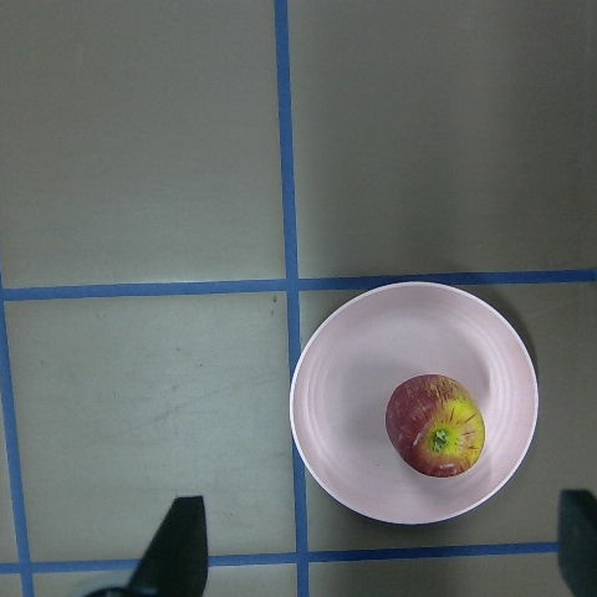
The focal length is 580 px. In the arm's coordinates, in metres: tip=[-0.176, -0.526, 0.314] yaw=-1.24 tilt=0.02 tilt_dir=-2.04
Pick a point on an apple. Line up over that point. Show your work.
Apple: at (433, 417)
Going straight down, the gripper lands at: (342, 326)
Offset right in the picture: about 0.063 m
Offset up in the picture: about -0.057 m
Picture right, in the arm's axes = (cos(yaw), sin(yaw)) = (cos(-1.24), sin(-1.24)) = (0.325, -0.946)
Picture up, in the arm's axes = (-sin(yaw), cos(yaw)) = (0.946, 0.325)
Move = offset right * picture right + offset up * picture up = 0.063 * (0.325, -0.946) + (-0.057) * (0.946, 0.325) = (-0.033, -0.078) m
Target = tip + move = (-0.176, -0.526) + (-0.033, -0.078) = (-0.209, -0.604) m
Distance to move = sqrt((-0.033)^2 + (-0.078)^2) = 0.085 m
Lined up before the move (within 0.02 m)? 0.085 >= 0.02, so no
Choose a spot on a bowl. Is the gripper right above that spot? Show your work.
Bowl: at (399, 332)
Going straight down, the gripper lands at: (342, 326)
Offset right in the picture: about 0.047 m
Offset up in the picture: about -0.007 m
Picture right, in the arm's axes = (cos(yaw), sin(yaw)) = (cos(-1.24), sin(-1.24)) = (0.325, -0.946)
Picture up, in the arm's axes = (-sin(yaw), cos(yaw)) = (0.946, 0.325)
Move = offset right * picture right + offset up * picture up = 0.047 * (0.325, -0.946) + (-0.007) * (0.946, 0.325) = (0.009, -0.047) m
Target = tip + move = (-0.176, -0.526) + (0.009, -0.047) = (-0.167, -0.573) m
Distance to move = sqrt(0.009^2 + (-0.047)^2) = 0.048 m
Lined up (within 0.02 m)? 0.048 >= 0.02, so no
